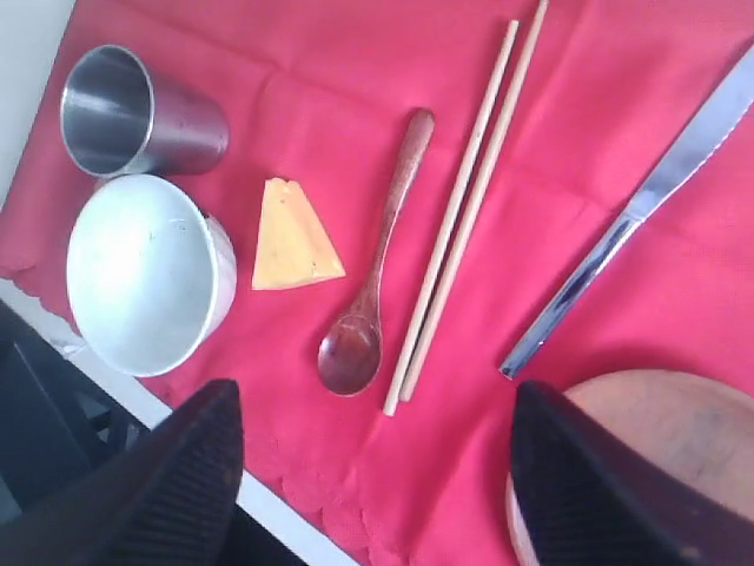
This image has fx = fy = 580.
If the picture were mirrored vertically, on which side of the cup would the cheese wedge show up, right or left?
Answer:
right
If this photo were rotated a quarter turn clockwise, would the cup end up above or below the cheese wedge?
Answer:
above
